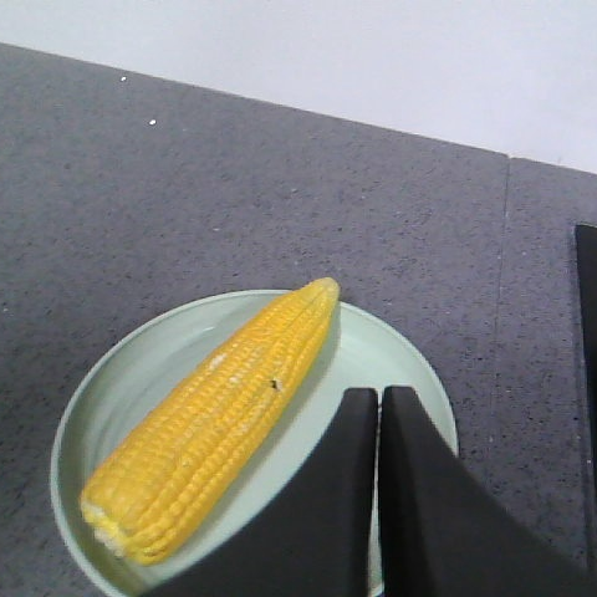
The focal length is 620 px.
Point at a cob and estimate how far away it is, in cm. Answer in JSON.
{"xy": [159, 484], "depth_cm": 26.0}
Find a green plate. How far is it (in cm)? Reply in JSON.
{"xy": [363, 355], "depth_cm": 37.5}
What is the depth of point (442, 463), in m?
0.088
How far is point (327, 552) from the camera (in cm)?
6.6
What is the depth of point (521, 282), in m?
0.467
